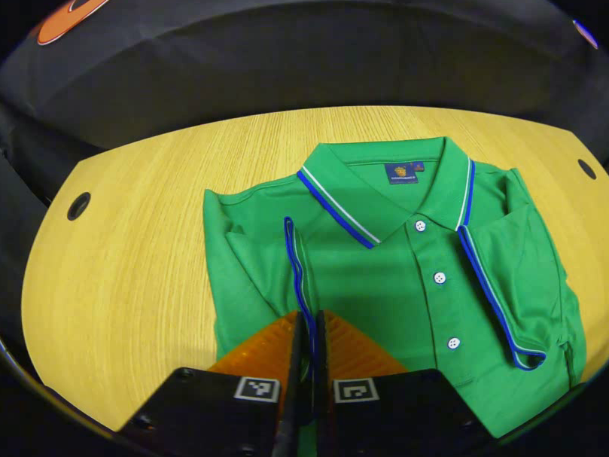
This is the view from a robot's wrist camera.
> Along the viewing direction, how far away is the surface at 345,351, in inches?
3.8 in from the camera.
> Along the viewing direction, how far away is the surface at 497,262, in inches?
4.9 in from the camera.
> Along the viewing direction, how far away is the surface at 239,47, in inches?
7.9 in from the camera.
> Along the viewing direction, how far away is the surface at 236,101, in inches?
10.8 in from the camera.
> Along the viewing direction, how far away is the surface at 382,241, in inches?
6.4 in from the camera.
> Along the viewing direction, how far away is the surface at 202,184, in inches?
8.9 in from the camera.
